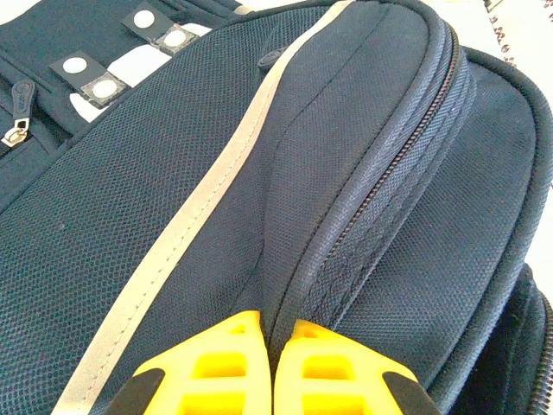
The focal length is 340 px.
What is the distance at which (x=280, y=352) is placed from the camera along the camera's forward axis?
72 mm

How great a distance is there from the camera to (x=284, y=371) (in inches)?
2.49

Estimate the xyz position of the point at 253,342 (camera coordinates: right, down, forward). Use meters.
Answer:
(-0.004, 0.029, 0.074)

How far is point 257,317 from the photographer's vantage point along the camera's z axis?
8.7 centimetres

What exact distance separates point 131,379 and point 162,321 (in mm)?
53

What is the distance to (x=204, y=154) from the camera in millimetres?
135

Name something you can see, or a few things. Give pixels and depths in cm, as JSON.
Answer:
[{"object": "backpack", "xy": [174, 199], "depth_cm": 12.9}]

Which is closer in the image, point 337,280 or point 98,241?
point 337,280

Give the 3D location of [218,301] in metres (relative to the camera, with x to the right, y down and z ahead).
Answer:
(-0.018, 0.030, 0.114)

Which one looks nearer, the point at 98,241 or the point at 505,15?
the point at 98,241

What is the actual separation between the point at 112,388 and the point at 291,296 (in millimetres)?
70

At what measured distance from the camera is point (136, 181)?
0.441 feet

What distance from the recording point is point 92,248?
0.12 meters

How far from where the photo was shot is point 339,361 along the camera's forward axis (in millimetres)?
71

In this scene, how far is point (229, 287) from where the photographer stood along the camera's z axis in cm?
11.5

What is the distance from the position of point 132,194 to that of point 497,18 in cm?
71.6

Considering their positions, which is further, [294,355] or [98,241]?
[98,241]

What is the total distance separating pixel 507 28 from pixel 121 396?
0.76 meters
